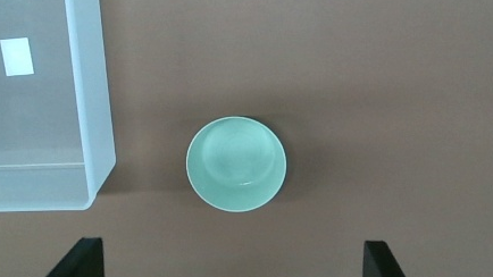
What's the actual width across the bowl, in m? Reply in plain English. 0.124 m or so.
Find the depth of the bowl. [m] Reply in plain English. 0.576 m from the camera.
